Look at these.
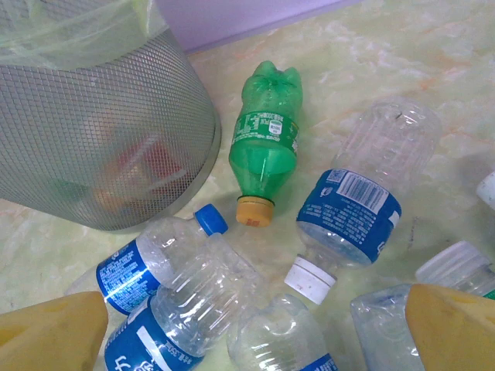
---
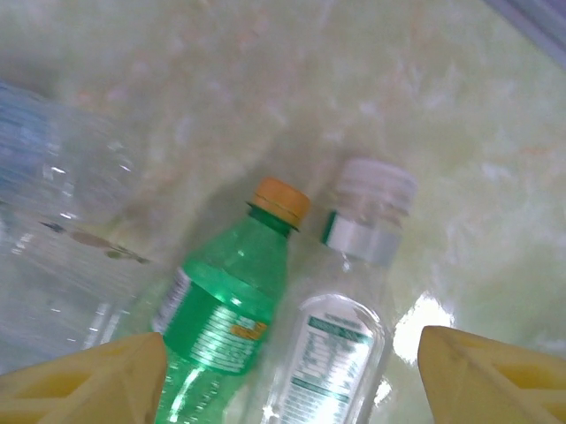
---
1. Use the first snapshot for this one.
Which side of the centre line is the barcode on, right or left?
right
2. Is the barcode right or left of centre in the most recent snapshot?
left
